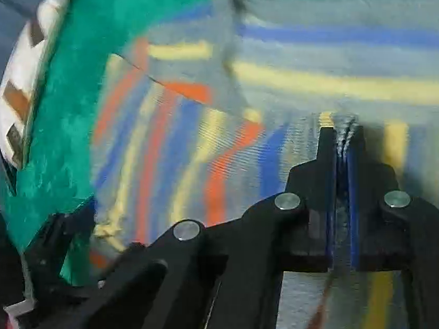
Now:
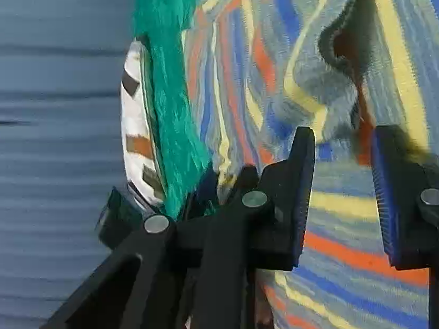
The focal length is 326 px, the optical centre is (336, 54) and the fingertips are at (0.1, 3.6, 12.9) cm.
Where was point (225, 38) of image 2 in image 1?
[166, 120]
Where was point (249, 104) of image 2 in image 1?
[171, 209]
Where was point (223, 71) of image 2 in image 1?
[147, 147]
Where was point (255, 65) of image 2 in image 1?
[199, 189]
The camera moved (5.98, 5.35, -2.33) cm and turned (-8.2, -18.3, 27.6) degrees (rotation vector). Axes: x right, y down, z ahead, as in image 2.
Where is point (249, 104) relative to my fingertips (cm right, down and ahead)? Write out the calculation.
Match in image 1: (171, 209)
Lens distortion: large, but it mostly cancels out here
Corrected for the turn = (171, 209) rotated by (8.2, 18.3, -27.6) degrees = (356, 176)
Shift in x = 356 - 249 = 107 px
Pixels from centre = 356 - 336 = 20 px
Depth = (focal length * move right - pixels from centre * move ahead) / shift = (326 * 5.98 - 20 * (-2.33)) / 107 = (1949.48 - (-46.6)) / 107 = 1996.08 / 107 = 18.7 cm
Right of the camera ≈ -5.2 cm
Down from the camera ≈ 3.0 cm
From the fingertips = (right, down, depth) - fingertips = (-5.2, 3.0, 18.7) - (0.1, 3.6, 12.9) = (-5.3, -0.6, 5.8) cm
Between the fingers? no
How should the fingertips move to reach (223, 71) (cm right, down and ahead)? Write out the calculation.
Match in image 1: (147, 147)
Lens distortion: too large to triangulate
Depth by eye ≈ 23.0 cm
Right of the camera ≈ -8.3 cm
Down from the camera ≈ 1.3 cm
From the fingertips = (right, down, depth) - fingertips = (-8.3, 1.3, 23.0) - (0.1, 3.6, 12.9) = (-8.4, -2.3, 10.1) cm
Between the fingers? no
